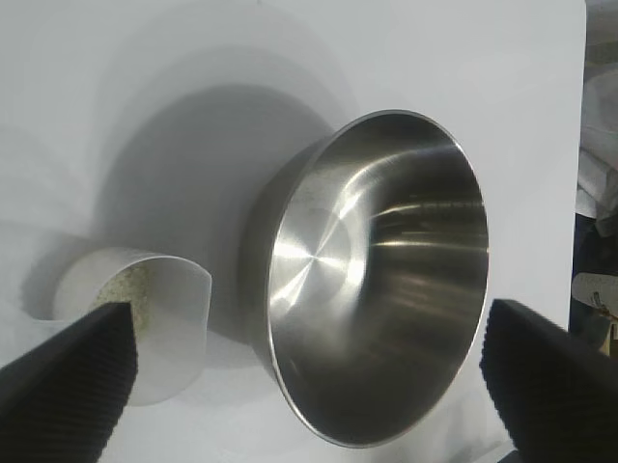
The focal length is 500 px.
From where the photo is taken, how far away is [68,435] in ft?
0.306

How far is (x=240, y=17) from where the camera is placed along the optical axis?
1.111ft

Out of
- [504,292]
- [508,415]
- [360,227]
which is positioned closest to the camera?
[508,415]

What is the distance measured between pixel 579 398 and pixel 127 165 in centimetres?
26.9

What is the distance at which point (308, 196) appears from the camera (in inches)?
14.35

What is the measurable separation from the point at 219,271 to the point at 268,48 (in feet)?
0.526

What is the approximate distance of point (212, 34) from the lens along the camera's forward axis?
1.072 ft

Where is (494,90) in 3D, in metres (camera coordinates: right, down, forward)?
(0.184, -0.132, 0.513)

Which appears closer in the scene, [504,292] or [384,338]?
[384,338]

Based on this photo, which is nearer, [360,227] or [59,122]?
[59,122]

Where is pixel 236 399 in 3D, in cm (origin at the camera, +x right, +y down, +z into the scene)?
(-5.6, 13.0, 35.8)

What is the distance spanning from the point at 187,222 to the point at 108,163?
0.059 metres

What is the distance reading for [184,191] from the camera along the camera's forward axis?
319mm

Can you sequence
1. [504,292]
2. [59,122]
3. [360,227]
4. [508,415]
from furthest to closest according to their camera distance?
1. [504,292]
2. [360,227]
3. [59,122]
4. [508,415]

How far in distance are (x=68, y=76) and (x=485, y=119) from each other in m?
0.381

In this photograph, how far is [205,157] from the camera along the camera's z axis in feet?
1.076

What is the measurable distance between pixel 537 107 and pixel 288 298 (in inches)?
15.29

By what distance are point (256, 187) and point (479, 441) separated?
0.396 meters

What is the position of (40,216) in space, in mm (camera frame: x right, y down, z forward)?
(-149, -1, 271)

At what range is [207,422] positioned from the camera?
1.139ft

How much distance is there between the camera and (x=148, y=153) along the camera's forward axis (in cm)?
30.3

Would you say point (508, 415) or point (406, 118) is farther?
point (406, 118)

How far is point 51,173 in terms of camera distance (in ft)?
0.899
